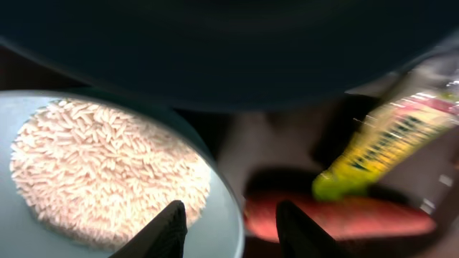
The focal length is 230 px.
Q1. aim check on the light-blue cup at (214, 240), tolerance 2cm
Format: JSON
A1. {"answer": false}

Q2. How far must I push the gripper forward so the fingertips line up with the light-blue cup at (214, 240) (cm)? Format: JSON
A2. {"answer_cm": 1.9}

